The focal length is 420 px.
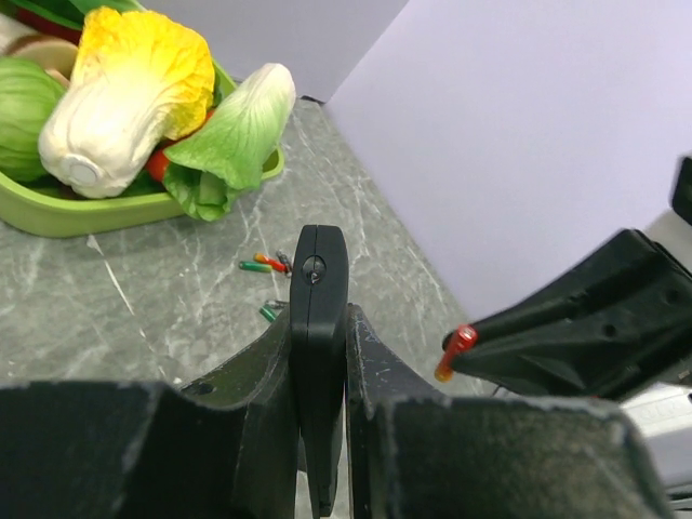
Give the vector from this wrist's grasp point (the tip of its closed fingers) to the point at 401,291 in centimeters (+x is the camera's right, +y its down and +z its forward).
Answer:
(10.5, 3.3, 58.8)

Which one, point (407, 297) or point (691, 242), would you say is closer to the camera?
point (691, 242)

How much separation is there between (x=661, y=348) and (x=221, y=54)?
2.445 feet

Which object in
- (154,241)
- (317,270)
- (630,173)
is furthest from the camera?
(630,173)

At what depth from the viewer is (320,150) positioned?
836 millimetres

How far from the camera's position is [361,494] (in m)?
0.065

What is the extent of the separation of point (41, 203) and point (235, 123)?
189 mm

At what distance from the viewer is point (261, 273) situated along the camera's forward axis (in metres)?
0.545

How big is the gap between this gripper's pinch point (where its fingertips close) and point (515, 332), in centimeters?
13.3

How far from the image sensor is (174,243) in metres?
0.483

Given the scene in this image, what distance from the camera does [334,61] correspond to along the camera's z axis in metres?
0.886

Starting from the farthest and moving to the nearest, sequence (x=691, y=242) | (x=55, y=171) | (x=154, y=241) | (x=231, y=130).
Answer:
1. (x=154, y=241)
2. (x=231, y=130)
3. (x=55, y=171)
4. (x=691, y=242)

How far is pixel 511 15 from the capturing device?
0.743 metres

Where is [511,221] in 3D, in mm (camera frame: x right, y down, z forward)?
(318, -78, 801)

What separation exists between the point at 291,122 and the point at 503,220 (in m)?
0.451

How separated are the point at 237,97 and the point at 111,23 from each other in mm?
133

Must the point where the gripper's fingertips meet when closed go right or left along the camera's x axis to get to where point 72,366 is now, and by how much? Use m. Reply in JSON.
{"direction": "left", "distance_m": 0.219}

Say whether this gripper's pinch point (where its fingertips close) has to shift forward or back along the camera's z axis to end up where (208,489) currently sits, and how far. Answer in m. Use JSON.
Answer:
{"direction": "back", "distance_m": 0.098}

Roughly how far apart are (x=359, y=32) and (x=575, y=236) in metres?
0.574

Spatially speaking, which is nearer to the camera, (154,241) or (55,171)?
(55,171)

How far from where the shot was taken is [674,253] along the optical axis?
0.226 metres

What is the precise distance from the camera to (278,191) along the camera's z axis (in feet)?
2.192

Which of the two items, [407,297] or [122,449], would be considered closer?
[122,449]

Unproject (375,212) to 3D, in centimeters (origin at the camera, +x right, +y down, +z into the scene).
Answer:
(6.2, -9.9, 84.0)

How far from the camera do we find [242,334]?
473mm

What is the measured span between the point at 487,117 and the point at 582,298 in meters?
0.648

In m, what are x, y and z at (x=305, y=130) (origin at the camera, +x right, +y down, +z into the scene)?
(-0.078, -0.264, 0.845)
